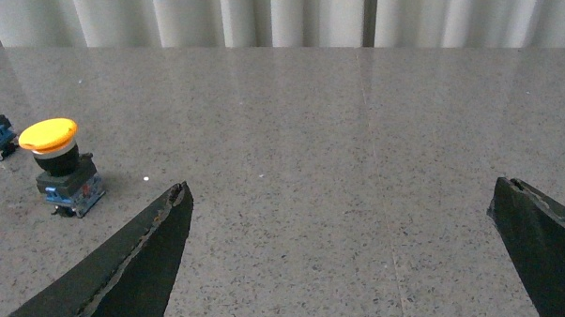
**Question:** How far is the yellow cap at [49, 136] from where the picture was taken?
A: 27.7 centimeters
B: 13.8 centimeters
C: 19.5 centimeters
**Answer:** A

**Question:** I'm aiming for the yellow cap at [49, 136]: left or right from here?
A: right
B: left
**Answer:** B

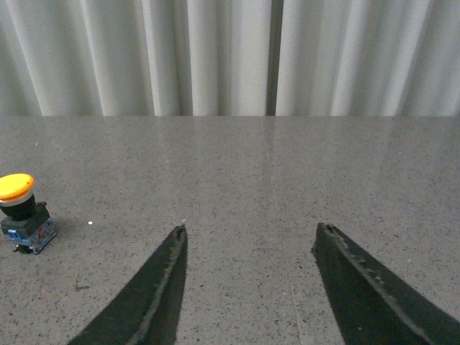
**Question:** How far is the yellow cap at [11, 188] from where the picture was taken?
A: 15.8 centimeters
B: 27.4 centimeters
C: 47.6 centimeters
D: 9.1 centimeters
**Answer:** B

**Question:** I'm aiming for the yellow cap at [11, 188]: left or right from here?
A: left
B: right
**Answer:** A

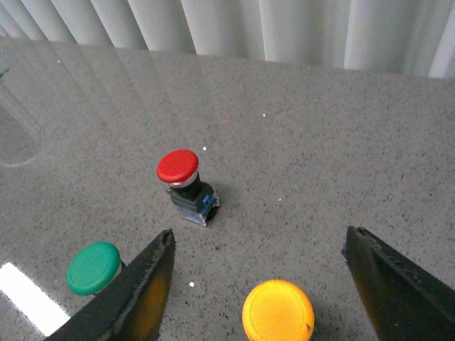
**Question:** How far is the red-capped button at [178, 166] from where the picture was taken?
A: 25.7 centimeters
B: 14.2 centimeters
**Answer:** A

**Question:** I'm aiming for the yellow cap at [279, 314]: left or right from here?
A: right
B: left
**Answer:** A

